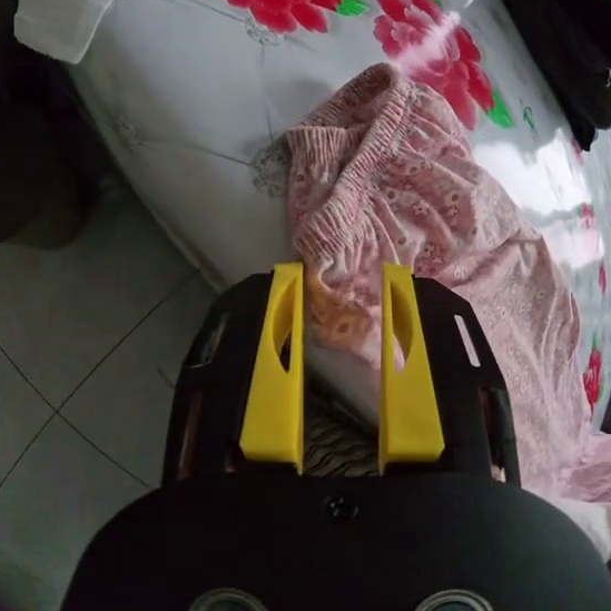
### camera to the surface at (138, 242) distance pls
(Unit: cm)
91.3

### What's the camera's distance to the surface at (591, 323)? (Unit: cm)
52.6

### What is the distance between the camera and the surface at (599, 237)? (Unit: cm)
55.5

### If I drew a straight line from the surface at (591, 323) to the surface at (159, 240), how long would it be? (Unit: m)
1.224

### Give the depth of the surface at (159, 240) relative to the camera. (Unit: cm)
94.6

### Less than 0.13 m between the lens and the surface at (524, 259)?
No.

